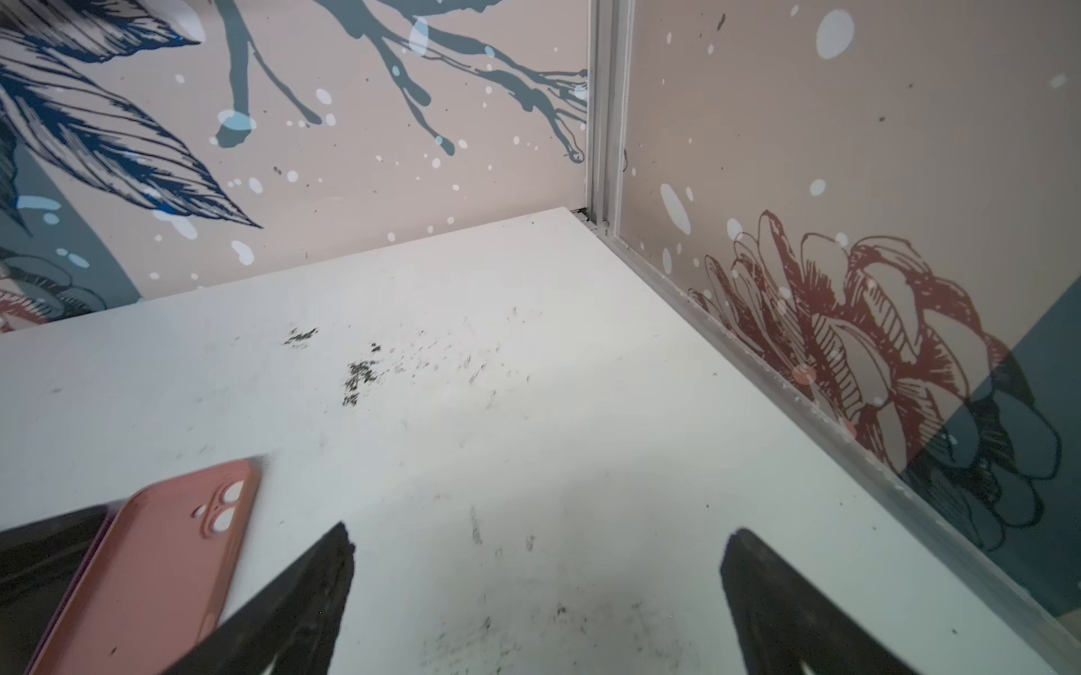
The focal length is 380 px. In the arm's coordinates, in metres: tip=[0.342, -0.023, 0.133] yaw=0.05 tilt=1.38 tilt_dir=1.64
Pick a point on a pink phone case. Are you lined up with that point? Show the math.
Pink phone case: pixel (141, 612)
Where the gripper would land if lowered straight down: below the picture
Offset right in the picture ≈ -0.211 m
Offset up in the picture ≈ 0.030 m
Picture right, in the arm's axes = (cos(yaw), sin(yaw)) = (cos(0.05), sin(0.05)) = (0.999, 0.050)
Picture up, in the arm's axes = (-sin(yaw), cos(yaw)) = (-0.050, 0.999)
Move = offset right × picture right + offset up × picture up = -0.211 × (0.999, 0.050) + 0.030 × (-0.050, 0.999) = (-0.212, 0.019) m
Target = tip + move = (0.342, -0.023) + (-0.212, 0.019) = (0.130, -0.004) m
Length of the move = √((-0.212)² + 0.019²) = 0.213 m
Lined up (within 0.02 m)? 0.213 ≥ 0.02, so no
